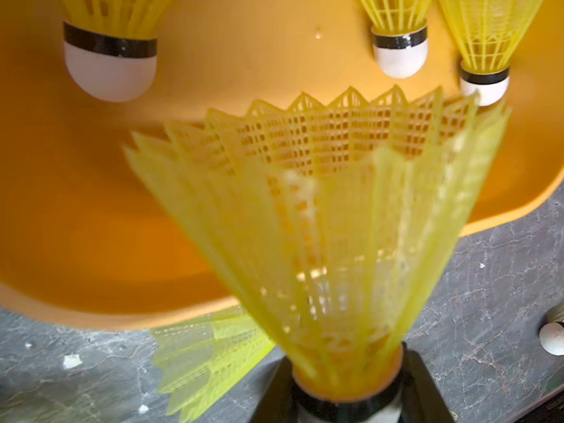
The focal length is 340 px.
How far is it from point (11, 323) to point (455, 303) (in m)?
0.260

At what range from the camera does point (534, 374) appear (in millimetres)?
329

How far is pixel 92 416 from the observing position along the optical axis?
7.78 inches

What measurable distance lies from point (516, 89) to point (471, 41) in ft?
0.155

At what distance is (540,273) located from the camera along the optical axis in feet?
0.919

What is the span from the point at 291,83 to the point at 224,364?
11.5 cm

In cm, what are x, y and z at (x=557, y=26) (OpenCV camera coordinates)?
(13.9, -8.7, 14.4)

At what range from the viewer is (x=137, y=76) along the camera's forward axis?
0.420 feet

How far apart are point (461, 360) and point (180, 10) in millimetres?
307

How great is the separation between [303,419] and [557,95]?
18.4cm

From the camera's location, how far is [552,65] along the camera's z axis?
5.93 inches

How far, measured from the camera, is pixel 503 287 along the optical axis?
26.9cm

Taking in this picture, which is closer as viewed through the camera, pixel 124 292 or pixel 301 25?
pixel 124 292

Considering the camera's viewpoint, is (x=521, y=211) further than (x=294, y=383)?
Yes

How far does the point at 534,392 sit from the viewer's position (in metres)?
0.341

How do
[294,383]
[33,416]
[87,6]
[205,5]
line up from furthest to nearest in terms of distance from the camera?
[33,416]
[205,5]
[87,6]
[294,383]

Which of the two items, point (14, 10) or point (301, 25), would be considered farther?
point (301, 25)

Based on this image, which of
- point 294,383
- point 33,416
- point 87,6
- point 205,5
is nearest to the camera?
point 294,383

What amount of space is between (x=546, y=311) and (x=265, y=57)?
341 millimetres

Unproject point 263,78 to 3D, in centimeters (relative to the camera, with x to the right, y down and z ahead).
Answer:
(-0.7, -5.8, 15.8)

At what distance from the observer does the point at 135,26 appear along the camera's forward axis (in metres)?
0.118

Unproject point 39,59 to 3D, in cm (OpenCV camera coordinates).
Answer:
(-8.3, -5.1, 13.6)

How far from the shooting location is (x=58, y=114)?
144 mm
